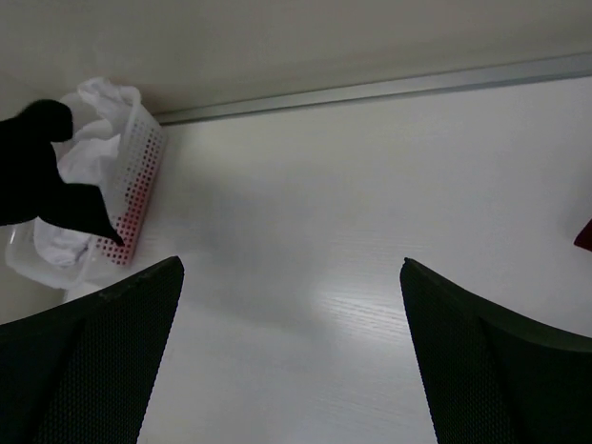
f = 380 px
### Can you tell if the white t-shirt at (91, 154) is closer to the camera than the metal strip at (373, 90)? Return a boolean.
false

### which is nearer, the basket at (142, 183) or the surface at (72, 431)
the surface at (72, 431)

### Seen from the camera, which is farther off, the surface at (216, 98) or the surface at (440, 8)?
the surface at (216, 98)

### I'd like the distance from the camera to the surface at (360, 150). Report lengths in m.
0.508 m

